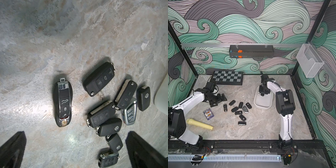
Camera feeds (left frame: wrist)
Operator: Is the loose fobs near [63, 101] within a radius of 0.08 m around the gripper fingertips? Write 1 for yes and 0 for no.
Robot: 1
